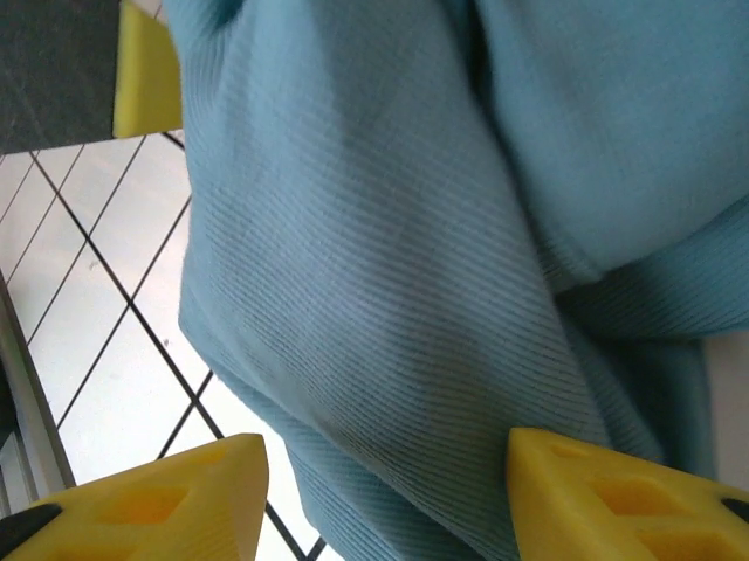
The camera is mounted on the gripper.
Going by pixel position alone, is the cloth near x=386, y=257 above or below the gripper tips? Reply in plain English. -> In the image, the cloth near x=386, y=257 is above the gripper tips.
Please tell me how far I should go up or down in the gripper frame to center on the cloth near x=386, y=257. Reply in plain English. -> Just 0.040 m up.
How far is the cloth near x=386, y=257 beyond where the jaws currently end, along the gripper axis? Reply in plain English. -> I'd say 0.009 m.
